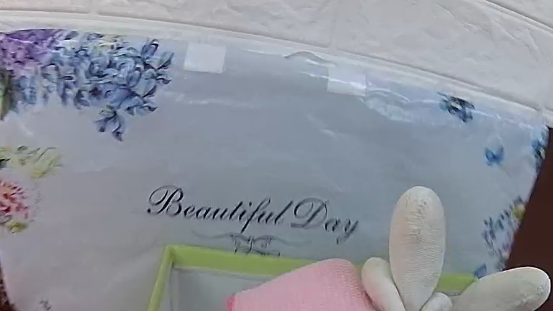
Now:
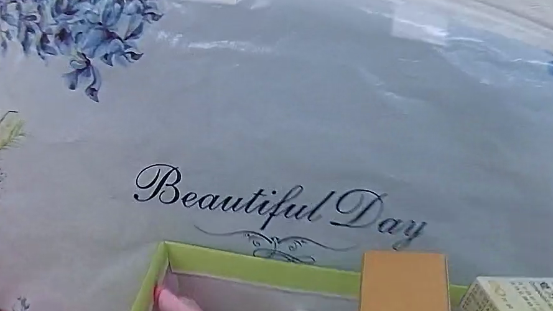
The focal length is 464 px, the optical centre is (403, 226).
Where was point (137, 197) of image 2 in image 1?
[150, 211]
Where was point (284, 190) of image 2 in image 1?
[257, 201]
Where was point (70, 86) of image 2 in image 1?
[100, 130]
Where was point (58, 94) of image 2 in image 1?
[89, 135]
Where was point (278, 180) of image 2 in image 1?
[253, 195]
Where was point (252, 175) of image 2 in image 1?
[235, 191]
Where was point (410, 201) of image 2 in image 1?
[346, 205]
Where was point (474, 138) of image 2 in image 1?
[389, 158]
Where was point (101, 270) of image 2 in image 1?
[117, 271]
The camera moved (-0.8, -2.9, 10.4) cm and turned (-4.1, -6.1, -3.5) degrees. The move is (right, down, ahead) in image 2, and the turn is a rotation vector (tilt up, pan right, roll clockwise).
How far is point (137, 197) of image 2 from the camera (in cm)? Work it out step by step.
Match in image 1: (150, 211)
Lens distortion: too large to triangulate
Depth by eye ≈ 23.1 cm
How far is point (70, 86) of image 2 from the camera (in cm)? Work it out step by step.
Match in image 1: (100, 130)
Lens distortion: too large to triangulate
Depth by eye ≈ 19.1 cm
